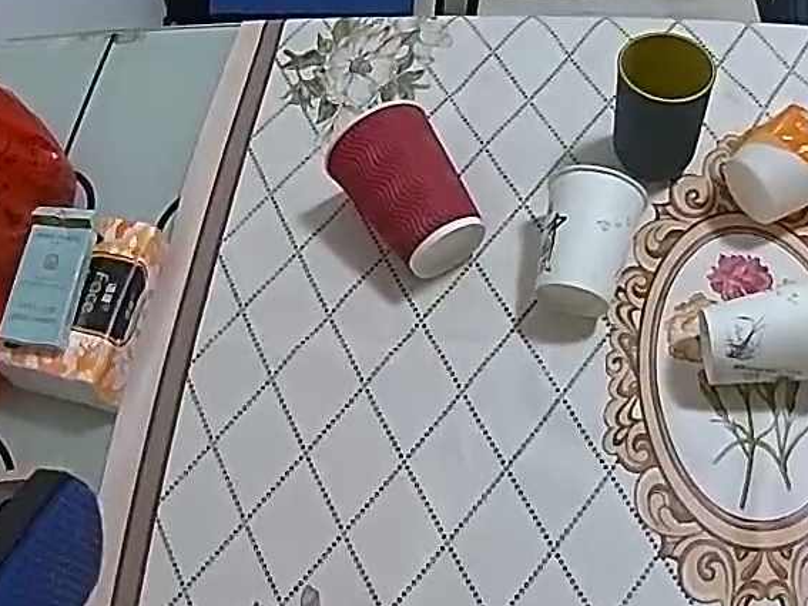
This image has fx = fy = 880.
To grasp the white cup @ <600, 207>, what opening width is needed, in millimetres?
61mm
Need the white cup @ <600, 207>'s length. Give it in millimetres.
107mm
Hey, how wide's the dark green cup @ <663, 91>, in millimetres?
67mm
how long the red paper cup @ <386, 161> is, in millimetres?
132mm
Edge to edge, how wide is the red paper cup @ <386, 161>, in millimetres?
76mm
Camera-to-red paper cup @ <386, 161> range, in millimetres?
633mm
